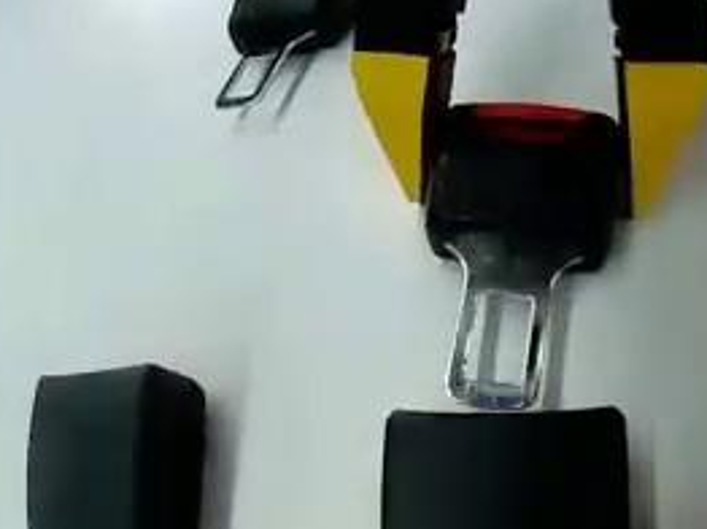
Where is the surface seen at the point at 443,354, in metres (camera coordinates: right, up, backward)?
(0.023, -0.023, -0.146)

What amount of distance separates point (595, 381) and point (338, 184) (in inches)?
4.00

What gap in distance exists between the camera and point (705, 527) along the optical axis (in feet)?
0.341

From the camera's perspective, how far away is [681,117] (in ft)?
0.394

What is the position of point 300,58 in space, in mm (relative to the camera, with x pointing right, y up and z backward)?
(-26, 86, -230)

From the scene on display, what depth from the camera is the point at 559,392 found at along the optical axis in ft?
0.433

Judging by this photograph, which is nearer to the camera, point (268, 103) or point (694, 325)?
point (694, 325)

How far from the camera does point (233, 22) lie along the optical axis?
0.231 metres

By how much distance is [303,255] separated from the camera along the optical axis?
17.6 cm

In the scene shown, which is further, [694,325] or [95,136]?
[95,136]

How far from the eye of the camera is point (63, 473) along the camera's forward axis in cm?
13.5

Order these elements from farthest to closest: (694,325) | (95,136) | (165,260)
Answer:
(95,136), (165,260), (694,325)

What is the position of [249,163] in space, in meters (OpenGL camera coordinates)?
(-0.039, 0.037, -0.205)

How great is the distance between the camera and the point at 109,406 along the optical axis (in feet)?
0.453

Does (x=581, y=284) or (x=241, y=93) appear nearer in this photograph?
(x=581, y=284)

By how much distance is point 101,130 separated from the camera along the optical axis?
0.254m

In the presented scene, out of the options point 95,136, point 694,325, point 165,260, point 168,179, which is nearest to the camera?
point 694,325

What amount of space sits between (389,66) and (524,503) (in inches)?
4.38

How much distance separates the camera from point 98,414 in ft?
0.453

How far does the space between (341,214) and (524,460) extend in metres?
0.103

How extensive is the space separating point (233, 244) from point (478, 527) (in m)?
0.125

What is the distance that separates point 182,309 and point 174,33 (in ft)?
0.567
